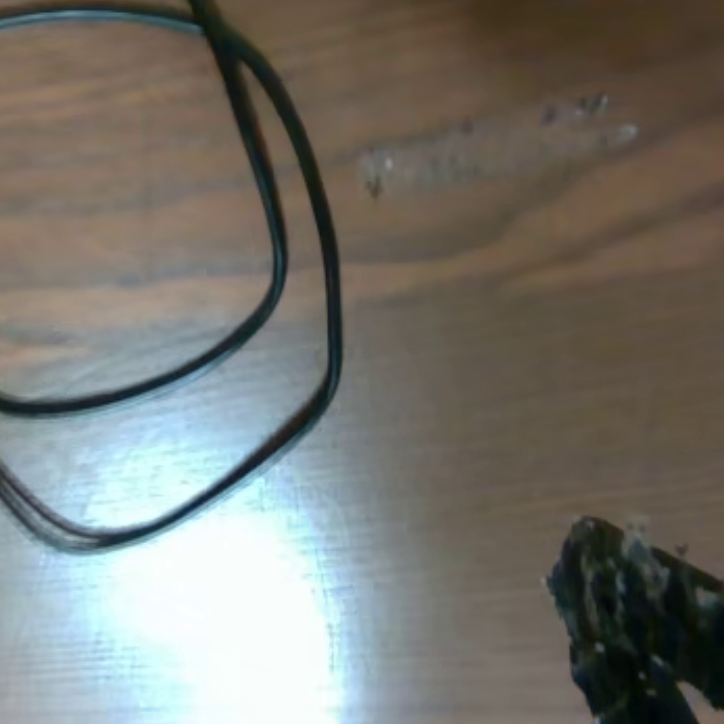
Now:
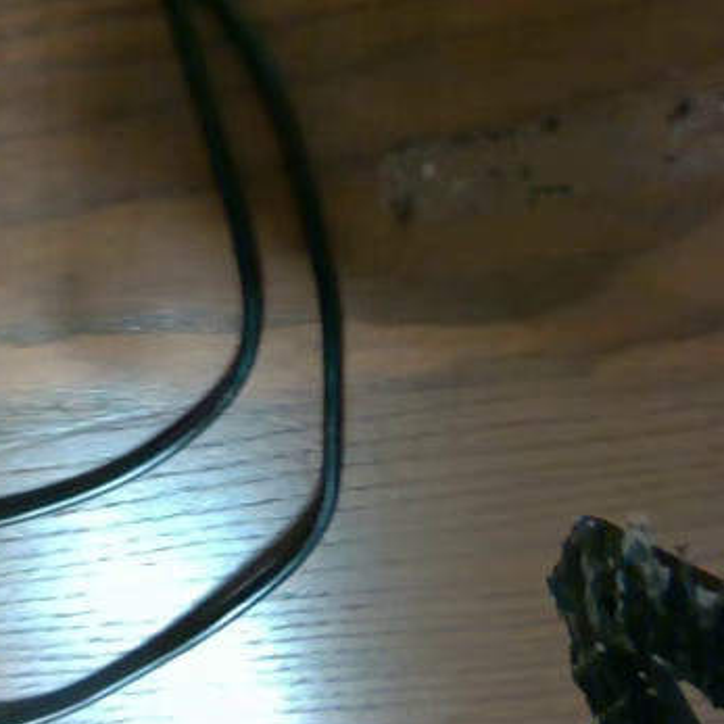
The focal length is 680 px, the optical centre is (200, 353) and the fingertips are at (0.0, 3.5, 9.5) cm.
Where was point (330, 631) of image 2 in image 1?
[338, 470]
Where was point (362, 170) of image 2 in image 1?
[347, 164]
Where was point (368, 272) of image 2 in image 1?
[354, 230]
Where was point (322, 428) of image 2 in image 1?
[327, 334]
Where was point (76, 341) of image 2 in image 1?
[166, 284]
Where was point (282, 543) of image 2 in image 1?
[304, 411]
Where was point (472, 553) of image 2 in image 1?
[430, 414]
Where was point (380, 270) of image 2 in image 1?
[362, 229]
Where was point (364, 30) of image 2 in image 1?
[344, 75]
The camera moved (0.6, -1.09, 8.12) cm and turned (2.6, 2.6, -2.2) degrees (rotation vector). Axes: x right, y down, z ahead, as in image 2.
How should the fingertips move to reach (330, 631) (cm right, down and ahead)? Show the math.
Match in image 1: (338, 470)
Lens distortion: small
Corrected for the turn = (338, 470) rotated by (-2.6, -2.6, 2.2) degrees = (302, 506)
Shift in y = 506 − 631 = -125 px
Pixels from centre = 506 − 353 = 153 px
Depth = (focal length × move down − pixels from centre × move ahead) ÷ shift = (680 × (-1.09) − 153 × 8.12) ÷ (-125) = (-741.2 − 1242.36) ÷ (-125) = -1983.56 ÷ (-125) = 15.9 cm
Right of the camera = (x − centre x) × depth ÷ focal length = (330 − 200) × 15.9 ÷ 680 = 3.0 cm
Down from the camera = (y − centre y) × depth ÷ focal length = (631 − 353) × 15.9 ÷ 680 = 6.5 cm
Offset = (right, down, depth) − fingertips = (3.0, 6.5, 15.9) − (0.0, 3.5, 9.5) = (3.0, 3.0, 6.4) cm
Is that point where the fingertips would close? no
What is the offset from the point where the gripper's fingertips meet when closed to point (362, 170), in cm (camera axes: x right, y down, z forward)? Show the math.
Match in image 1: (347, 164)
Lens distortion: small
Corrected for the turn = (347, 164) rotated by (-2.6, -2.6, 2.2) degrees = (320, 203)
Shift in x = 320 − 362 = -42 px
Pixels from centre = 320 − 200 = 120 px
Depth = (focal length × move right − pixels from centre × move ahead) ÷ shift = (680 × 0.6 − 120 × 8.12) ÷ (-42) = (408 − 974.4) ÷ (-42) = -566.4 ÷ (-42) = 13.5 cm
Right of the camera = (x − centre x) × depth ÷ focal length = (362 − 200) × 13.5 ÷ 680 = 3.2 cm
Down from the camera = (y − centre y) × depth ÷ focal length = (170 − 353) × 13.5 ÷ 680 = -3.6 cm
Offset = (right, down, depth) − fingertips = (3.2, -3.6, 13.5) − (0.0, 3.5, 9.5) = (3.2, -7.1, 4.0) cm
Is that point where the fingertips would close? no
